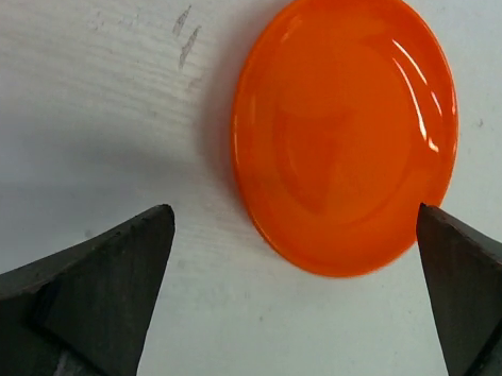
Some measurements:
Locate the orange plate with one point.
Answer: column 345, row 127
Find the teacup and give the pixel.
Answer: I don't see the teacup anywhere in the frame.
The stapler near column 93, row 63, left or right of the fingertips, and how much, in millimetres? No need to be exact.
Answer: I don't see the stapler anywhere in the frame.
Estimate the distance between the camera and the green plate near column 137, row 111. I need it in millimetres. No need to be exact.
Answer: I can't find the green plate in this picture.
